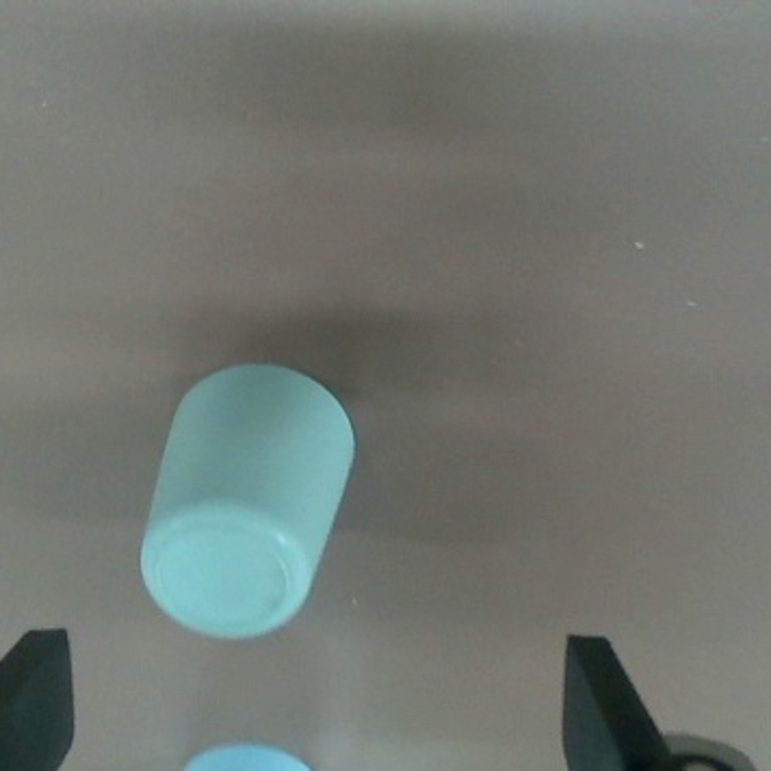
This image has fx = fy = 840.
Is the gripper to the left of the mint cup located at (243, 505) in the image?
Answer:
No.
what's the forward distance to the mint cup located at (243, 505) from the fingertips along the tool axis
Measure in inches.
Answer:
Measured along the approach axis, the fingertips are short of the mint cup located at (243, 505) by 4.0 in.
